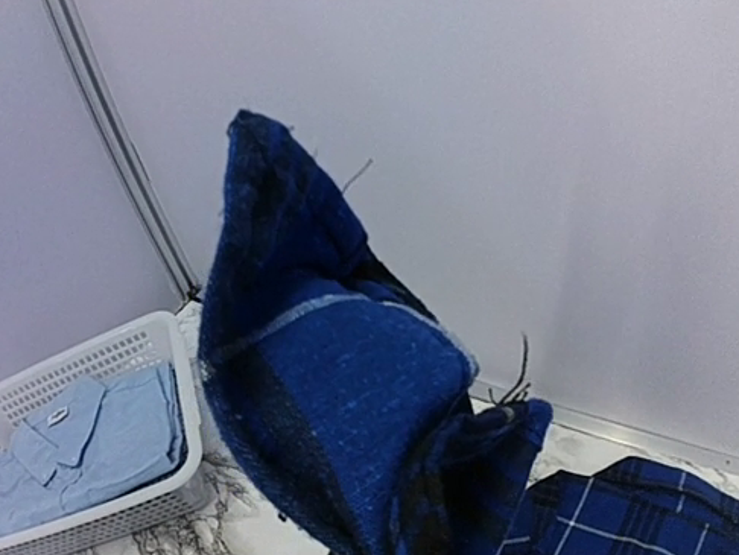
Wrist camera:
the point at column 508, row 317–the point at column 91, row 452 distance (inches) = 18.8
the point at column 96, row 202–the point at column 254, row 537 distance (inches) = 20.4
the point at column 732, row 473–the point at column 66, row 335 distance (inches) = 34.1
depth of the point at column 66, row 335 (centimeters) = 68.8
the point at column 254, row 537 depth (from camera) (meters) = 0.474
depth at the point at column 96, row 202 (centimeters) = 69.3
